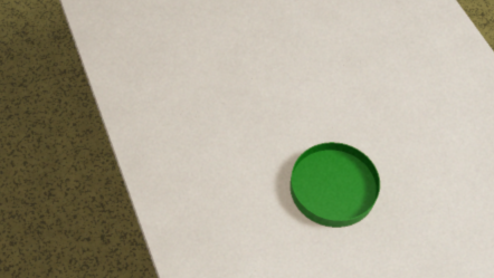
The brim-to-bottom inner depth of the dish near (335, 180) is 2.1 centimeters.
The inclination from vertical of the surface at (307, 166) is 90°.
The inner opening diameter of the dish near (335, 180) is 12.9 centimeters.
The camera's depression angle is 58°.
